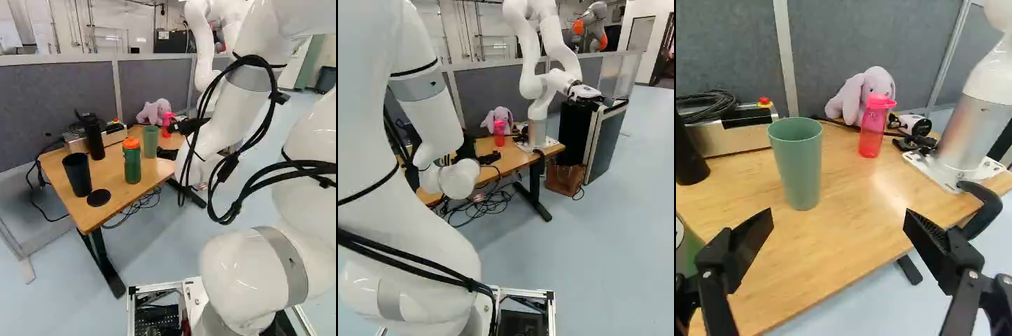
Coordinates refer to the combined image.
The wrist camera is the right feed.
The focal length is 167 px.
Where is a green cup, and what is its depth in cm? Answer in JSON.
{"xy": [797, 164], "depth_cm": 26.2}
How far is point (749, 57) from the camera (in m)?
0.53
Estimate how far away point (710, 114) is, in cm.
40.7
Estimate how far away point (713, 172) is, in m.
0.42
